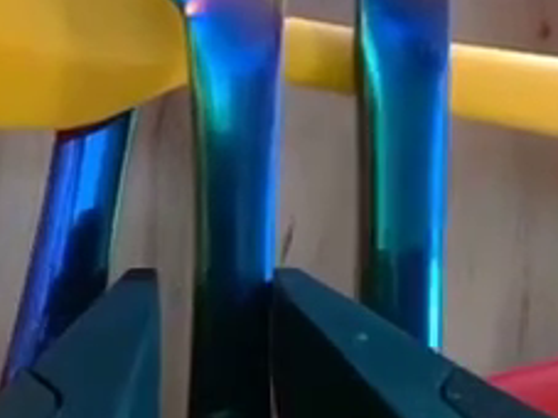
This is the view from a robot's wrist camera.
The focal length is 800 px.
depth from camera for the spot at pixel (x=470, y=217)
Give it in cm. Just the number. 14.6
How far off is the iridescent blue-green utensil located at (x=222, y=11) from whoever took this picture, in cm? Just the number. 10.3
Estimate the camera's range to the spot at pixel (x=261, y=30). Give it in cm. Just the number. 10.4
From where this photo was taken, how far away is the spot at pixel (x=1, y=146), in cm? Just the number. 13.1
Find the distance between the spot at pixel (x=392, y=249) and the camera. Give it in cm. Just the number. 11.6
How far is the iridescent blue-green utensil located at (x=222, y=11) to the spot at pixel (x=470, y=217), in cm? Just the number. 6.4
How much distance separates the camera from the spot at pixel (x=546, y=156), in cm? Just the number. 15.0
Tell me the distance between the camera and the spot at pixel (x=389, y=185). Give it in cm. Just the number. 11.6
